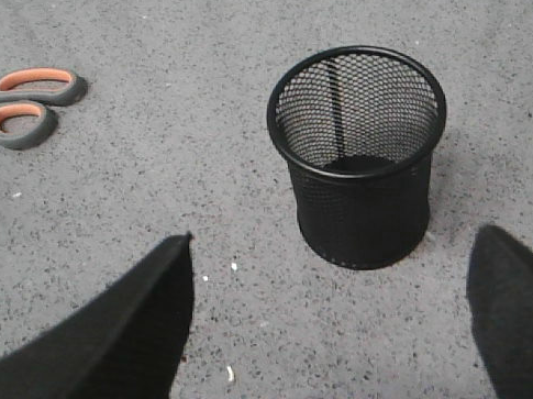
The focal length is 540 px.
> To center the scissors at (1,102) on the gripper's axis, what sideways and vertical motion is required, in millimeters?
254 mm left; 62 mm down.
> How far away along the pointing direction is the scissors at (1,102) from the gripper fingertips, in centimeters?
Roughly 30.5 cm.
